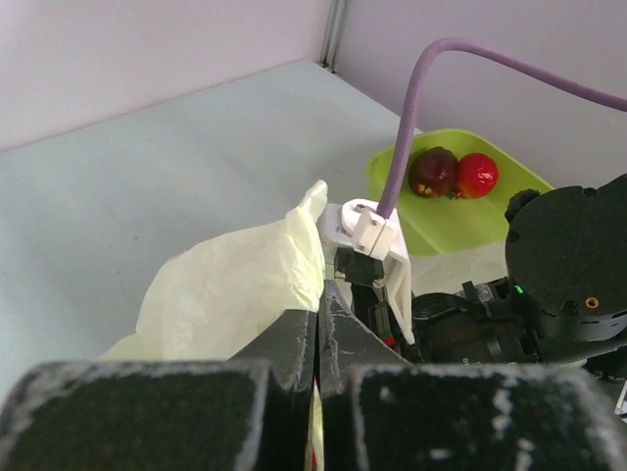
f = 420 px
Of the spot at (314,21) and the spot at (450,311), nearest the camera position is the spot at (450,311).
In this image, the depth of the spot at (300,109) is roughly 826 mm.
The range from the camera to the spot at (52,144) is 642 mm.
